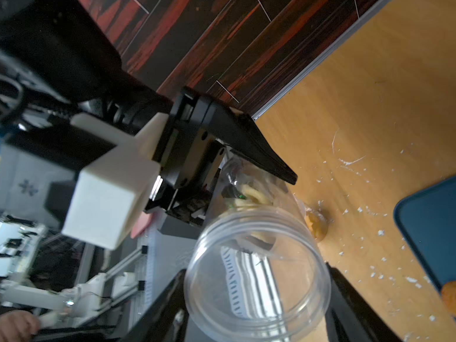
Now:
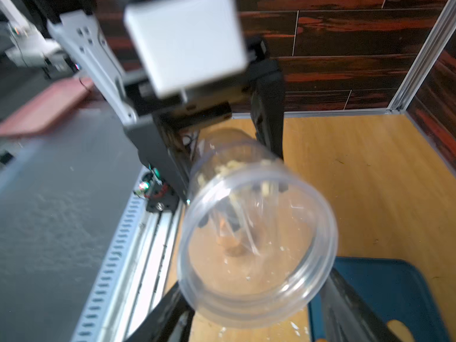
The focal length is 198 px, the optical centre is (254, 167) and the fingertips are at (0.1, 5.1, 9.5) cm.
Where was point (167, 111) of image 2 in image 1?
[174, 197]
